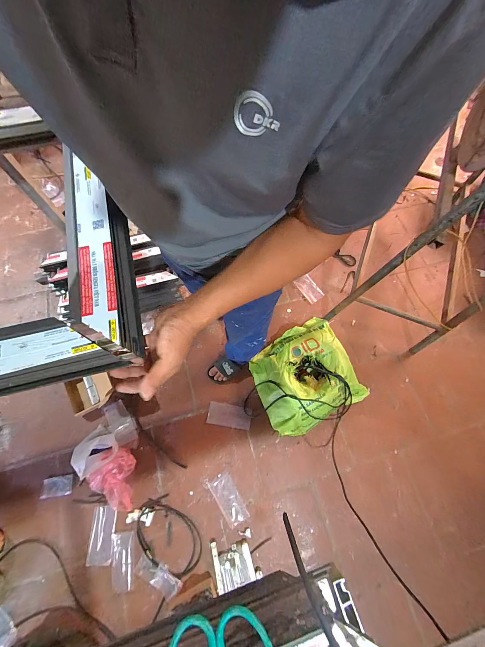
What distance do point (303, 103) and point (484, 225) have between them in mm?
1682

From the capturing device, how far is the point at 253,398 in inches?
46.04

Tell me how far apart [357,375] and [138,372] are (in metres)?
1.104

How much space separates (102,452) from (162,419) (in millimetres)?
246

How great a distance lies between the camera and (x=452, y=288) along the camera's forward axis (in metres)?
1.053

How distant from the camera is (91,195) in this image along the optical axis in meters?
0.443

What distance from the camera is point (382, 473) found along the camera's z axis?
3.660ft

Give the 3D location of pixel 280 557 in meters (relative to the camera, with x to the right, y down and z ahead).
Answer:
(0.147, 0.895, 0.990)

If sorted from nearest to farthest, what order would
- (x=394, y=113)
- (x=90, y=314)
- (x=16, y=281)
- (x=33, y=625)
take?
(x=394, y=113) < (x=90, y=314) < (x=33, y=625) < (x=16, y=281)

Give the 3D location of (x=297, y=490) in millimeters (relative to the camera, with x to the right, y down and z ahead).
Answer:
(230, 698, 1084)

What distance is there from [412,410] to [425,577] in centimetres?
60.6

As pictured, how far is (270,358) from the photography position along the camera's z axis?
1152 mm

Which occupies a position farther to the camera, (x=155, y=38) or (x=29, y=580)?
(x=29, y=580)

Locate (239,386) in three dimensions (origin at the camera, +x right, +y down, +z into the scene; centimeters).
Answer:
(-1.3, 29.2, 120.0)

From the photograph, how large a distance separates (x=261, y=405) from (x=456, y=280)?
0.956 m

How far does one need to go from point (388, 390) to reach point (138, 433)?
1.123 meters

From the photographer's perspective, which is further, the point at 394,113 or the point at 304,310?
the point at 304,310

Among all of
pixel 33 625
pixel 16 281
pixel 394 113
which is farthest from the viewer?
pixel 16 281

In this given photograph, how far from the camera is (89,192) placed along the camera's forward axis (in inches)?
17.50

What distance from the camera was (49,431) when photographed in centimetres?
112.1

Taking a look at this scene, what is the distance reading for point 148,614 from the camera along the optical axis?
914mm

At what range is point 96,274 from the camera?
396mm
